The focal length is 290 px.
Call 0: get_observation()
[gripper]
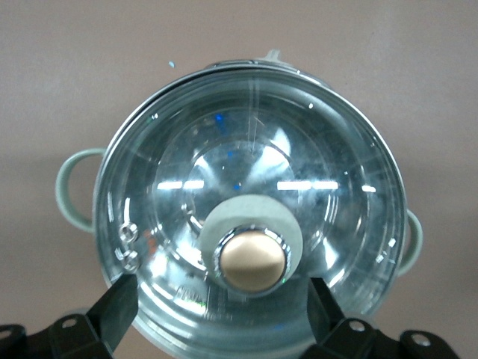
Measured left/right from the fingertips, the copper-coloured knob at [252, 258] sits 0.017 meters to the right.
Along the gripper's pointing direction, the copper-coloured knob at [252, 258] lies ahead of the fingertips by 0.009 meters.
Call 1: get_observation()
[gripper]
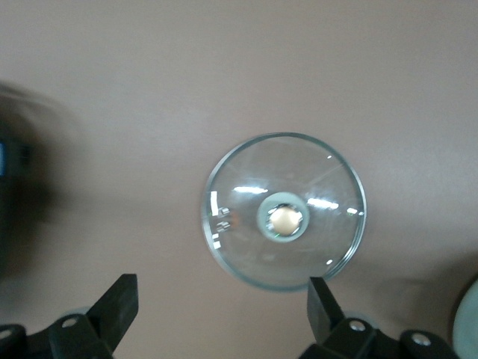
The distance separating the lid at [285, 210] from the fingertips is 0.230 meters.
